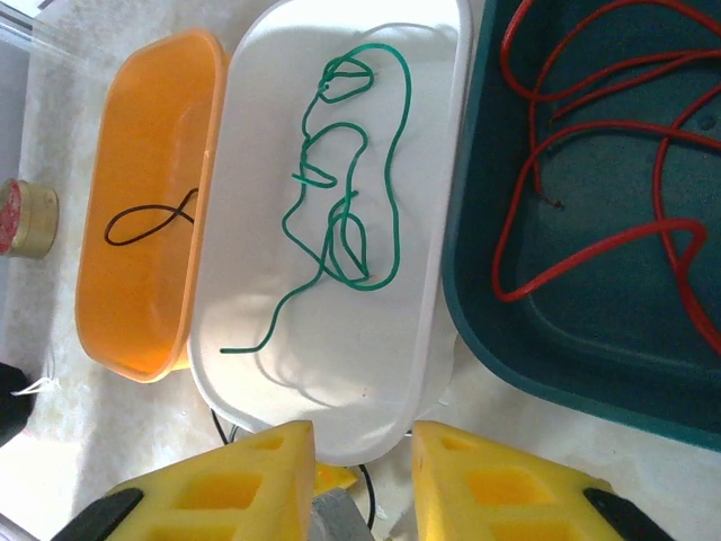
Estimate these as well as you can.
Sliding the teal tray at 563,344 straight sideways out of the frame, which way is the longer trip, right or left?
Answer:
left
Would pulling the teal tray at 563,344 to the left bring it closer to the centre of the photo?
Answer:
yes
